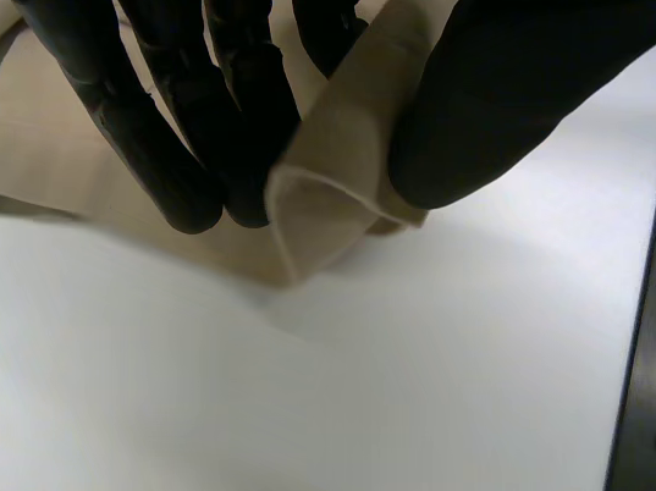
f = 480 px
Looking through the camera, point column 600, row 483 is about 231 mm away.
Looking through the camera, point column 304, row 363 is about 256 mm away.
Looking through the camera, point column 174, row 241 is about 280 mm away.
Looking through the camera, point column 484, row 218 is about 271 mm away.
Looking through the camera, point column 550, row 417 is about 241 mm away.
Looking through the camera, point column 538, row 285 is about 258 mm away.
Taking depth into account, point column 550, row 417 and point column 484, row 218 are 106 mm apart.
